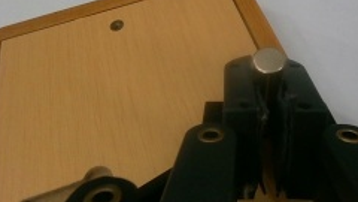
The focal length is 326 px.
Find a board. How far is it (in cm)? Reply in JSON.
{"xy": [107, 108], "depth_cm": 10.2}
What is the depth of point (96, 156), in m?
0.092
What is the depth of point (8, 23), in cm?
19.1
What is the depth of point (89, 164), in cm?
9.1
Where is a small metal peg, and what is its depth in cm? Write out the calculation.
Pixel: (268, 62)
Endpoints: (259, 92), (272, 48)
Size in pixels = √((272 − 259)² + (92 − 48)²) = 46 px
Actual size ≈ 1.3 cm
Distance = focal length × actual size / size in pixels = 326 × 1.3 / 46 = 9.2 cm
